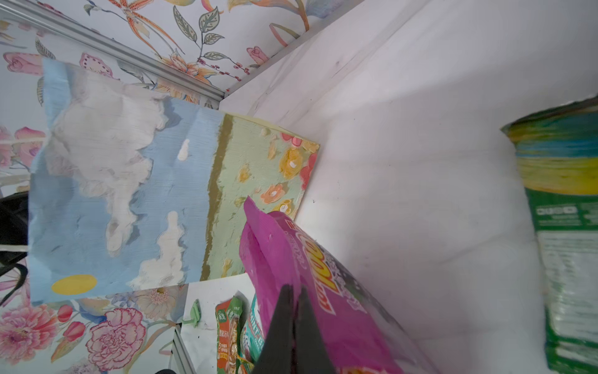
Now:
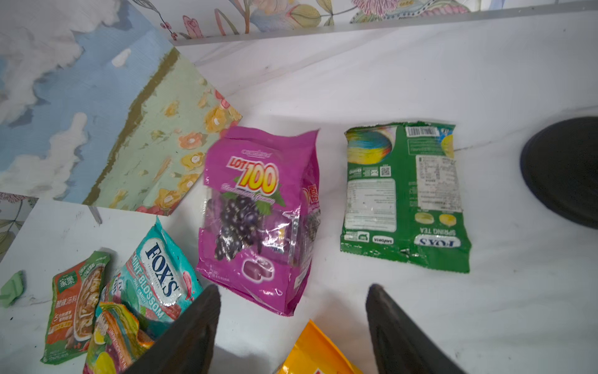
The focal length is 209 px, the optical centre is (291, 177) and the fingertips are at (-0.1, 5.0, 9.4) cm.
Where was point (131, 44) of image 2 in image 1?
[187, 133]
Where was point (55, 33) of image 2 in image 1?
[126, 159]
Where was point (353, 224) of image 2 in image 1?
[579, 329]
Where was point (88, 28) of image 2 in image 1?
[148, 140]
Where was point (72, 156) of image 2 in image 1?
[178, 248]
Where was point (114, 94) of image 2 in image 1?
[191, 184]
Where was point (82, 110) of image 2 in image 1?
[171, 208]
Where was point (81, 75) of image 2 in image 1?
[159, 181]
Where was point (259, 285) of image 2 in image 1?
out of view
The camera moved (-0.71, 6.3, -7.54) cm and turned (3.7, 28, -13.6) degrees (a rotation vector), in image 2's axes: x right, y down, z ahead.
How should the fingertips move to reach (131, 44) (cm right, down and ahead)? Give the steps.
Match in image 1: (187, 133)
Lens distortion: small
Corrected for the turn = (187, 133) rotated by (-3.7, -28, 13.6) degrees = (28, 79)
Shift in x = 28 − 131 = -103 px
Pixels from centre = 28 − 291 = -263 px
Depth = (focal length × move right − pixels from centre × move ahead) / shift = (209 × (-0.71) − (-263) × (-7.54)) / (-103) = (-148.39 − 1983.02) / (-103) = -2131.41 / (-103) = 20.7 cm
Right of the camera ≈ -15.9 cm
Down from the camera ≈ -12.4 cm
From the fingertips = (right, down, depth) − fingertips = (-15.9, -12.4, 20.7) − (-0.1, 5.0, 9.4) = (-15.8, -17.4, 11.3) cm
Between the fingers? no
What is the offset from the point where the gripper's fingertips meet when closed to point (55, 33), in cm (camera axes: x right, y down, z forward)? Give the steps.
Match in image 1: (126, 159)
Lens distortion: small
Corrected for the turn = (126, 159) rotated by (-3.7, -28, 13.6) degrees = (-154, 71)
Shift in x = -154 − 55 = -209 px
Pixels from centre = -154 − 291 = -445 px
Depth = (focal length × move right − pixels from centre × move ahead) / shift = (209 × (-0.71) − (-445) × (-7.54)) / (-209) = (-148.39 − 3355.3) / (-209) = -3503.69 / (-209) = 16.8 cm
Right of the camera ≈ -19.0 cm
Down from the camera ≈ -10.8 cm
From the fingertips = (right, down, depth) − fingertips = (-19.0, -10.8, 16.8) − (-0.1, 5.0, 9.4) = (-18.9, -15.8, 7.4) cm
Between the fingers? no
